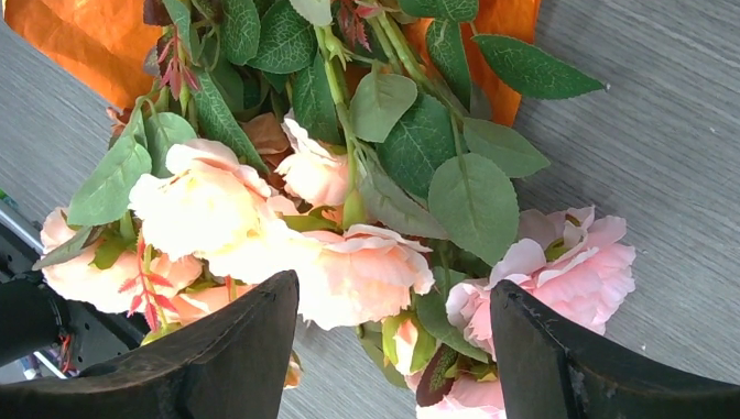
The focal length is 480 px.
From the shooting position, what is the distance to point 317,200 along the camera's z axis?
202 mm

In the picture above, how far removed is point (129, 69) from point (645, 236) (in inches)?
11.14

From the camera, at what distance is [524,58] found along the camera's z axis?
17.3 centimetres

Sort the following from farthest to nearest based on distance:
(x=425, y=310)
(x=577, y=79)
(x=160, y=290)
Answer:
(x=160, y=290) → (x=425, y=310) → (x=577, y=79)

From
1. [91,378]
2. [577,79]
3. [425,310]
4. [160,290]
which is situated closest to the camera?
[91,378]

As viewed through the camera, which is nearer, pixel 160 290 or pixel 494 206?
pixel 494 206

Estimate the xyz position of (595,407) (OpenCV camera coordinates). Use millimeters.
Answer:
(33, 29, 66)

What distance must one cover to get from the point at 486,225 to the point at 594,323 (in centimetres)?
5.5

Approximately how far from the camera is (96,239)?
0.801 feet

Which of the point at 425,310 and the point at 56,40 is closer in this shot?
the point at 425,310

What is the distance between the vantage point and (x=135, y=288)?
0.806 ft

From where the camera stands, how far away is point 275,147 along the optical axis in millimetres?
231

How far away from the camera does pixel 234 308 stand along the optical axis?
0.367ft

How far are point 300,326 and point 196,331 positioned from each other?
0.219 metres

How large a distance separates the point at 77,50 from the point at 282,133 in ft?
0.408

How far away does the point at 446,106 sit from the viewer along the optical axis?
19.9cm

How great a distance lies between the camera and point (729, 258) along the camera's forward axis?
191mm

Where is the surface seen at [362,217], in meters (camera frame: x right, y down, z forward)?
(-0.002, 0.003, 0.178)

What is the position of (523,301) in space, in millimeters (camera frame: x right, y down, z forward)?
(38, 23, 114)

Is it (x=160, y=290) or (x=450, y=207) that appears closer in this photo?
(x=450, y=207)

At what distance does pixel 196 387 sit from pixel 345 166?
5.14 inches

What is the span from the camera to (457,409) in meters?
0.191

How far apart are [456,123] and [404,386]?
163 mm
